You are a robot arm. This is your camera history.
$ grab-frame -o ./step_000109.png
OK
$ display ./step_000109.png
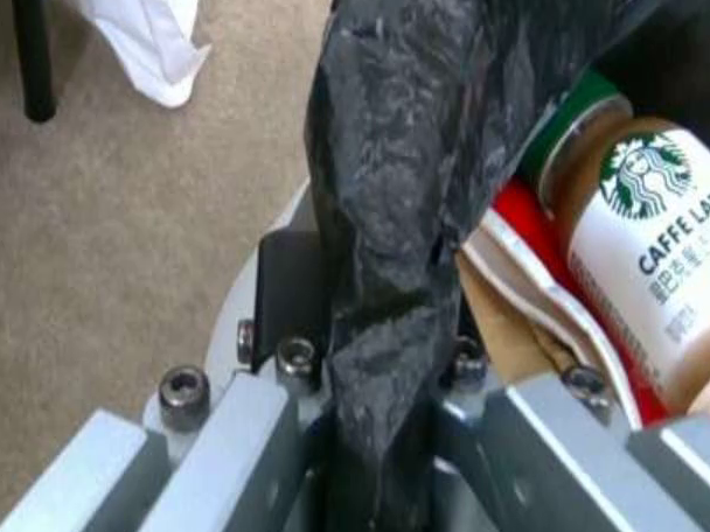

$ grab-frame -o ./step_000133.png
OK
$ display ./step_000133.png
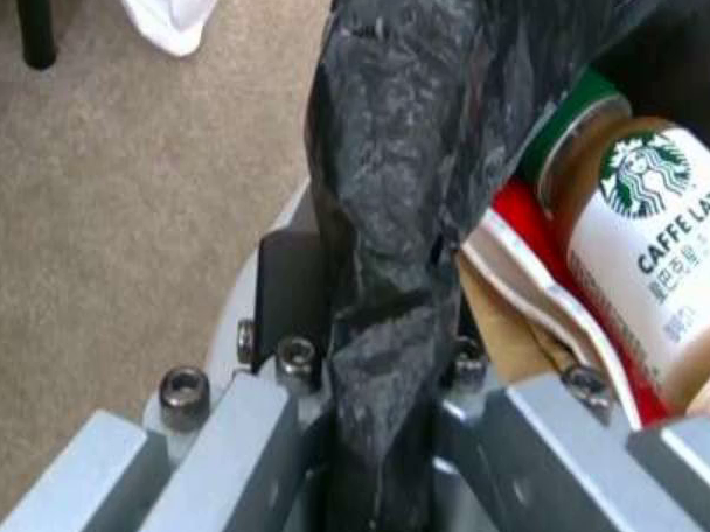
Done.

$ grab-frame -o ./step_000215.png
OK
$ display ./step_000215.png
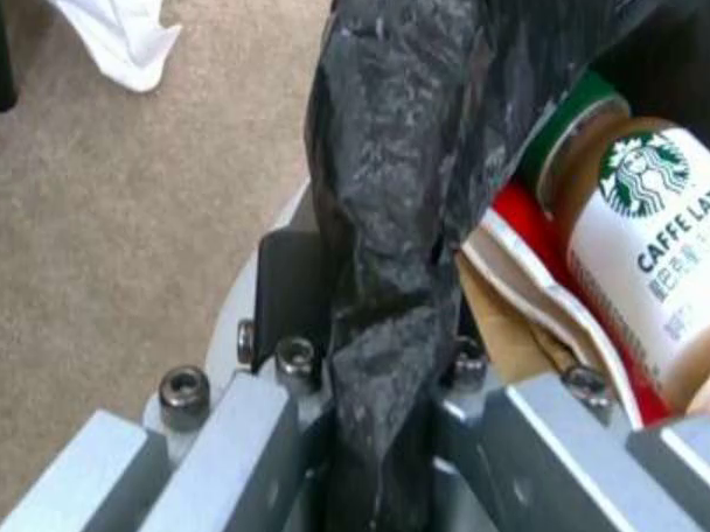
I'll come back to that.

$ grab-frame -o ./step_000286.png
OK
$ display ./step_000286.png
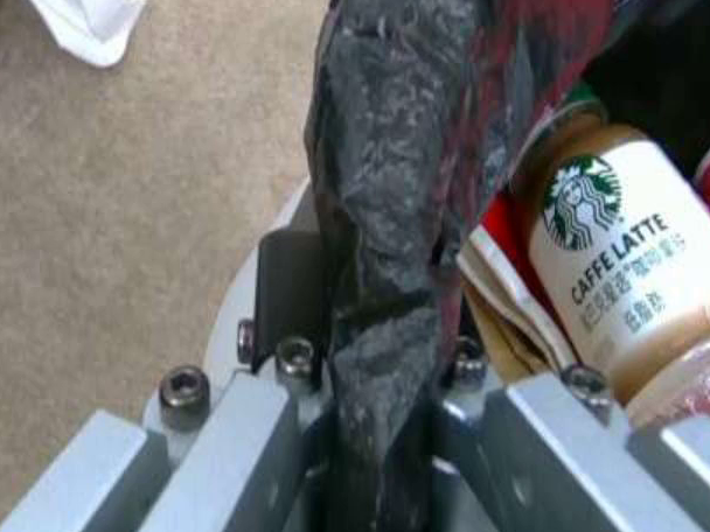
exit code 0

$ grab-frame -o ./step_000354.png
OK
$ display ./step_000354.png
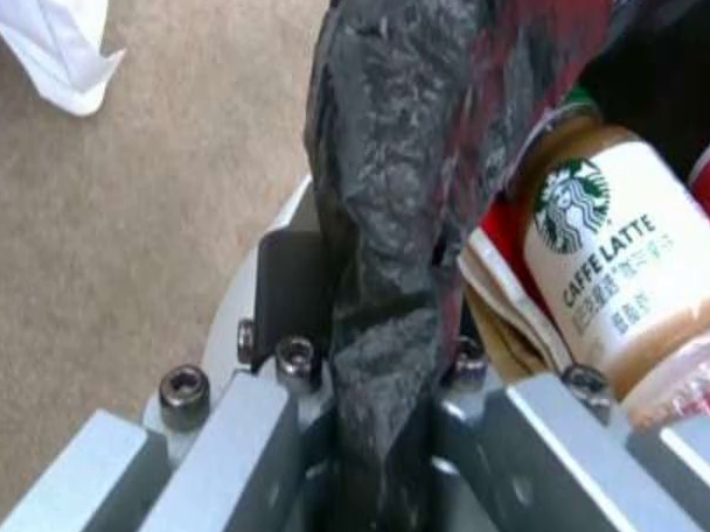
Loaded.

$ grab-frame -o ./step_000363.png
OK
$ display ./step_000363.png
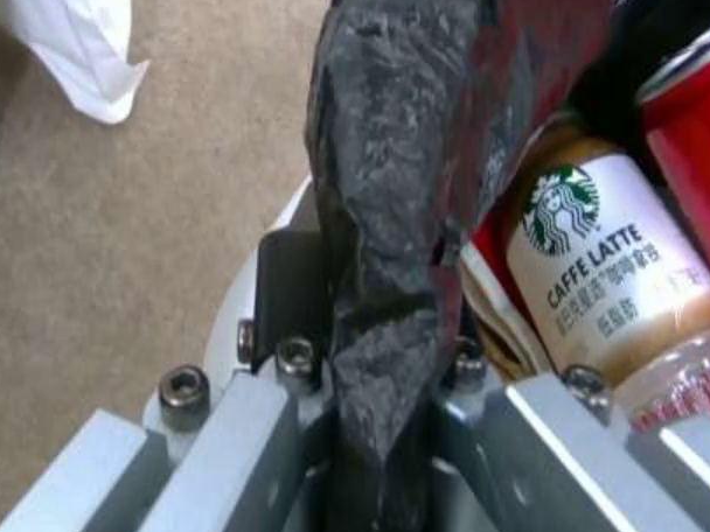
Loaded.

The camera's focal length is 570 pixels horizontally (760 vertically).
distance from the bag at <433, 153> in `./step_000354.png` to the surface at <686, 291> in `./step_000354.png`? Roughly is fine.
11cm
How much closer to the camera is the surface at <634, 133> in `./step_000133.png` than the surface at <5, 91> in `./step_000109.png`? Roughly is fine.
27cm
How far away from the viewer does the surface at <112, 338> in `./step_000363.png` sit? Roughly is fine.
44cm
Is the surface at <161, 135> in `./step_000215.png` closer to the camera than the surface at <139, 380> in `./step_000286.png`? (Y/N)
N
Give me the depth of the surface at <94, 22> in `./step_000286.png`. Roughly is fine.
39cm
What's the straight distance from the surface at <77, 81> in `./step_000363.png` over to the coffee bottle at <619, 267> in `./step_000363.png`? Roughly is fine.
44cm
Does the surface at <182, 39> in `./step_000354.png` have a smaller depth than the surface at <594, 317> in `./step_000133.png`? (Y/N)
N
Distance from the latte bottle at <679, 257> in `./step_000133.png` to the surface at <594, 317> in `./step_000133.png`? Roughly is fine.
3cm
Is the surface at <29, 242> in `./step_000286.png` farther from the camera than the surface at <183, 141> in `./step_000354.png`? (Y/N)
N
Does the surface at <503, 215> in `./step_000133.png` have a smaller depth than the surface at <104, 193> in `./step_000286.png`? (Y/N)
Y
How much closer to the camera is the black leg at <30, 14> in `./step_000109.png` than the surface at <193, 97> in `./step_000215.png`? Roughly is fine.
11cm
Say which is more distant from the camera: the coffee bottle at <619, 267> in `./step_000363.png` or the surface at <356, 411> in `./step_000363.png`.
the coffee bottle at <619, 267> in `./step_000363.png`
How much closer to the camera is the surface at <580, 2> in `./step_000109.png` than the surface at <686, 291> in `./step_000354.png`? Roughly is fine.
4cm
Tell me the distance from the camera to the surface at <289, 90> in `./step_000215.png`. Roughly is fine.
54cm
